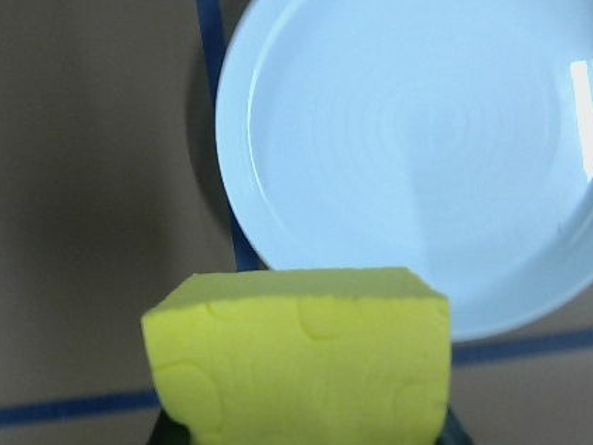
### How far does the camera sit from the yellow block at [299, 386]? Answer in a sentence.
The yellow block at [299, 386] has a depth from the camera of 5.4 inches.

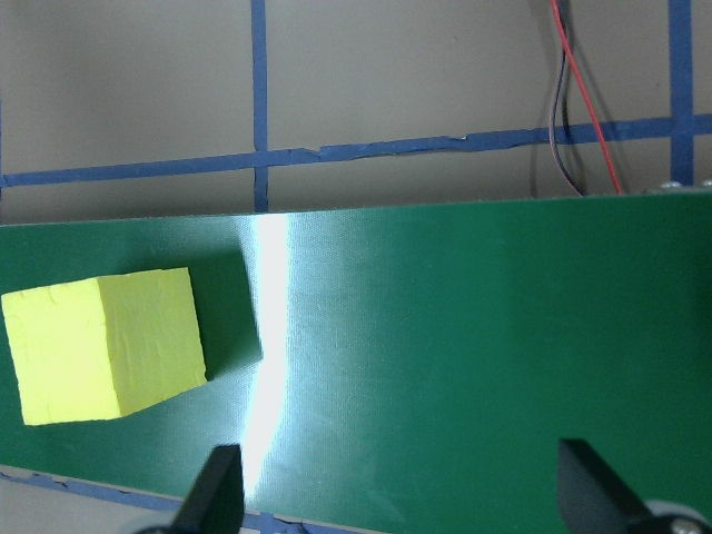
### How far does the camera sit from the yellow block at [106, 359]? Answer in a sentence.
The yellow block at [106, 359] has a depth from the camera of 8.8 inches.

